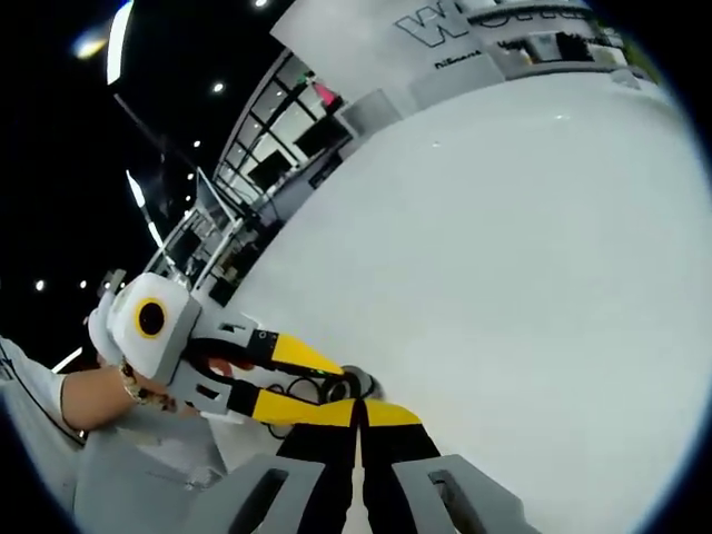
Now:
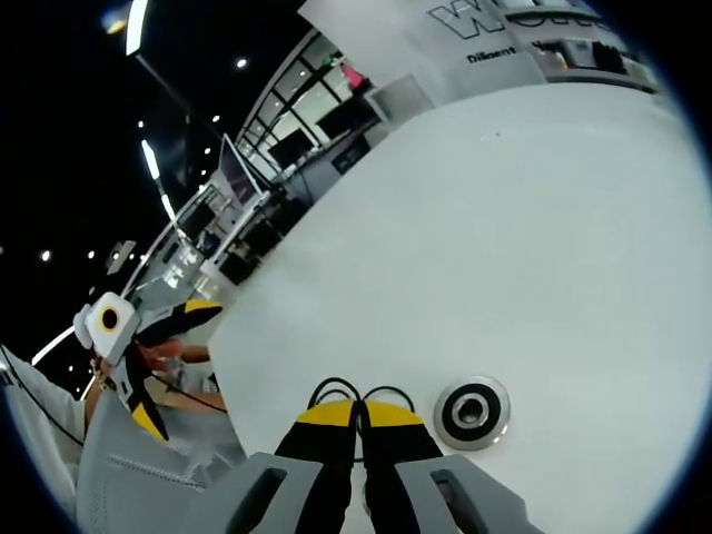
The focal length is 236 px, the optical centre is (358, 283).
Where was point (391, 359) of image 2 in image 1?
hidden
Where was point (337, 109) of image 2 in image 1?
[313, 128]
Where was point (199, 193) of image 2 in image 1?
[185, 218]
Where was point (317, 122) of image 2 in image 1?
[295, 142]
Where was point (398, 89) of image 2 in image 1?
[368, 104]
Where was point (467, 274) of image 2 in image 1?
[376, 280]
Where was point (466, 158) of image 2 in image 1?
[405, 171]
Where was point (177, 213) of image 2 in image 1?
[164, 240]
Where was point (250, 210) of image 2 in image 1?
[226, 237]
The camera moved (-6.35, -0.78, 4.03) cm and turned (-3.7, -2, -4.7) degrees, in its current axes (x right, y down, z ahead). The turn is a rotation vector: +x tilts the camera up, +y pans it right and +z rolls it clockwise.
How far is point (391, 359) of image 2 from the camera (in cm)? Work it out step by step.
Match in image 1: hidden, so can't triangulate
Depth by eye ≈ 17.0 cm
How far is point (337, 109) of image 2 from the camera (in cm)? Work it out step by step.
Match in image 1: (313, 128)
Lens distortion: too large to triangulate
Depth by eye ≈ 247.6 cm
